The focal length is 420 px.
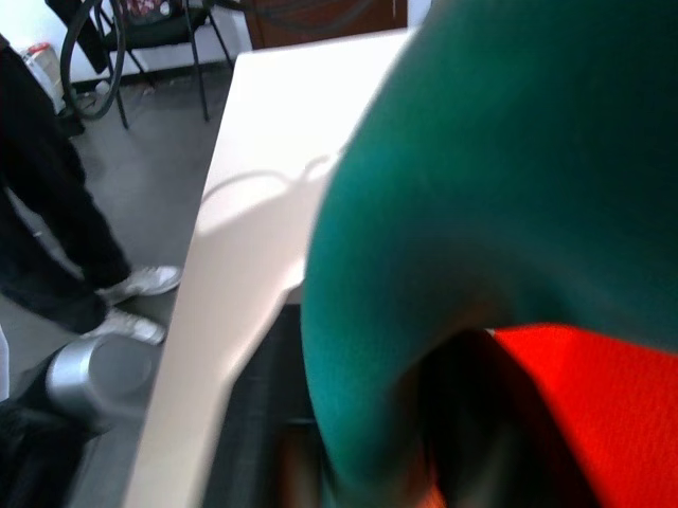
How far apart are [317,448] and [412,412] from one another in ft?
0.050

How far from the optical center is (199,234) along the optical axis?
34.5 cm

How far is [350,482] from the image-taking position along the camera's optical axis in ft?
0.212

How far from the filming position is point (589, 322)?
0.194ft

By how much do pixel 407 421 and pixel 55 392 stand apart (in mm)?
374

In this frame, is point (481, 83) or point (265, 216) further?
point (265, 216)

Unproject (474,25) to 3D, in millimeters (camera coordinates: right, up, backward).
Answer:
(14, 23, -42)

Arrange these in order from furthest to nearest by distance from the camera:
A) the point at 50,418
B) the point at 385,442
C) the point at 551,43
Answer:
the point at 50,418 → the point at 385,442 → the point at 551,43

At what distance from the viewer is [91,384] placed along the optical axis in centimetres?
35.8

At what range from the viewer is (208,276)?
31.2 centimetres

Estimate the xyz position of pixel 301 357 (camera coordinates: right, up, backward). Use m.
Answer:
(-0.005, -0.016, -0.064)

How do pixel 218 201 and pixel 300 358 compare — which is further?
pixel 218 201

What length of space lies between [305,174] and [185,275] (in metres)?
0.142

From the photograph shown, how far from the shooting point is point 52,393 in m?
0.336

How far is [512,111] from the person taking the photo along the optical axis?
4.4 cm

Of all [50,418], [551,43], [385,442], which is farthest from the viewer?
[50,418]

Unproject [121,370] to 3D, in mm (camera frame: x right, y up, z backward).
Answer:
(-211, -117, -413)

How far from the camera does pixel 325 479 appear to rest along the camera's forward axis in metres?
0.062

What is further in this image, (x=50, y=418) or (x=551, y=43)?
(x=50, y=418)

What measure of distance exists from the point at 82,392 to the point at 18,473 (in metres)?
0.071

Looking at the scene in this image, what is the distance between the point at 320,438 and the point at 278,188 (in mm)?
331

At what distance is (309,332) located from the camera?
57mm
